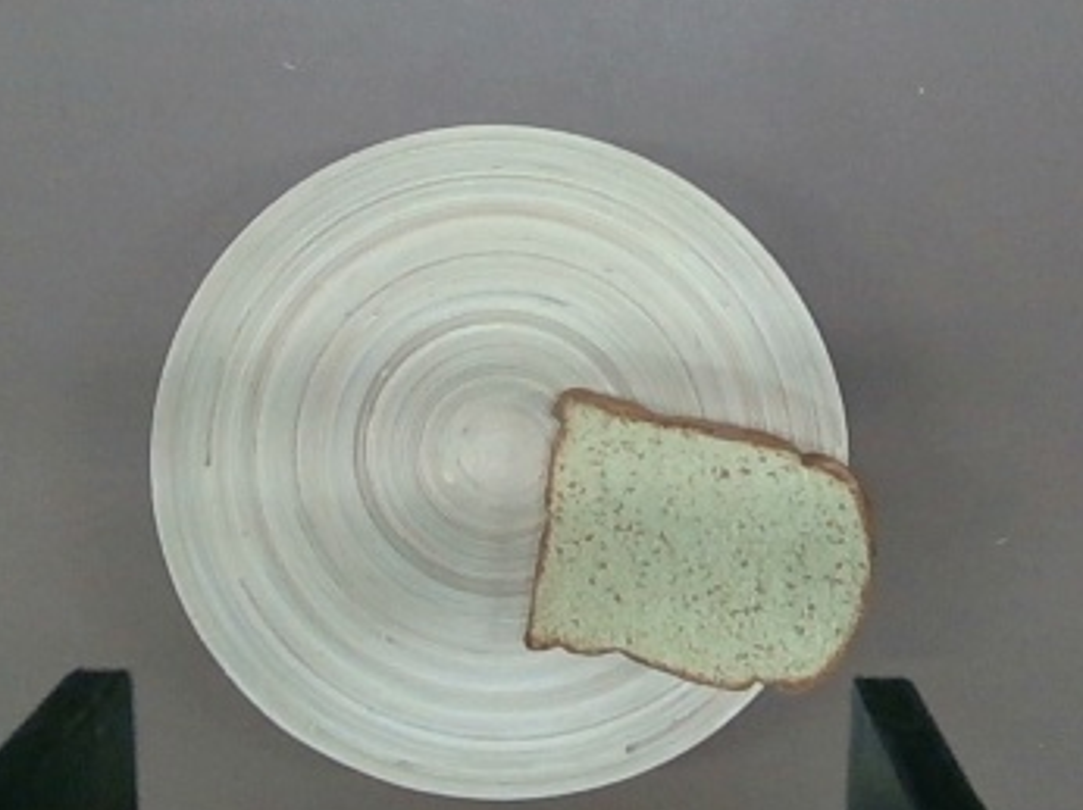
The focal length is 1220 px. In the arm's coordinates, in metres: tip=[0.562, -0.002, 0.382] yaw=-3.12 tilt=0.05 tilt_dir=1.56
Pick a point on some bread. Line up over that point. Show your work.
Bread: pixel (705, 548)
Going straight down, the gripper lands at: (551, 269)
Error right in the picture ≈ 0.064 m
Error up in the picture ≈ -0.117 m
Picture right, in the arm's axes = (cos(yaw), sin(yaw)) = (cos(-3.12), sin(-3.12)) = (-1.000, -0.022)
Picture up, in the arm's axes = (-sin(yaw), cos(yaw)) = (0.022, -1.000)
Move = error right × picture right + error up × picture up = 0.064 × (-1.000, -0.022) + (-0.117) × (0.022, -1.000) = (-0.067, 0.116) m
Goal = tip + move = (0.562, -0.002) + (-0.067, 0.116) = (0.495, 0.114) m
Distance to move = √((-0.067)² + 0.116²) = 0.134 m
Lined up already (within 0.02 m)? 0.134 ≥ 0.02, so no
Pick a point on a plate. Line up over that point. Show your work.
Plate: pixel (380, 345)
Going straight down, the gripper lands at: (551, 269)
Error right in the picture ≈ -0.077 m
Error up in the picture ≈ -0.033 m
Picture right, in the arm's axes = (cos(yaw), sin(yaw)) = (cos(-3.12), sin(-3.12)) = (-1.000, -0.022)
Picture up, in the arm's axes = (-sin(yaw), cos(yaw)) = (0.022, -1.000)
Move = error right × picture right + error up × picture up = -0.077 × (-1.000, -0.022) + (-0.033) × (0.022, -1.000) = (0.076, 0.035) m
Goal = tip + move = (0.562, -0.002) + (0.076, 0.035) = (0.638, 0.033) m
Distance to move = √(0.076² + 0.035²) = 0.084 m
Lined up already (within 0.02 m)? 0.084 ≥ 0.02, so no
